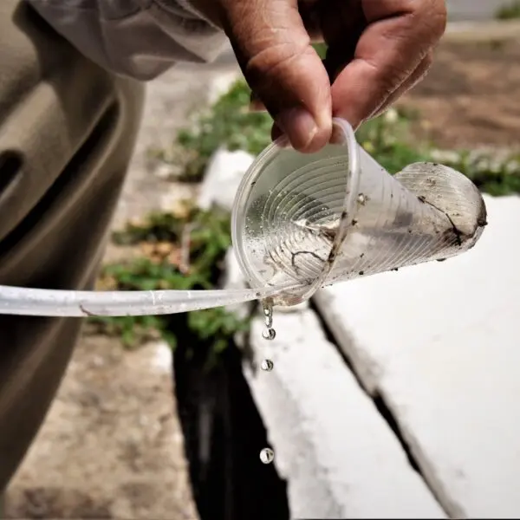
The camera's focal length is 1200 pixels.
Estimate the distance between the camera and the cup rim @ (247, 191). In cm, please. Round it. Roughly 42 centimetres.
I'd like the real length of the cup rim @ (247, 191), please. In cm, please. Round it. Roughly 6 centimetres.
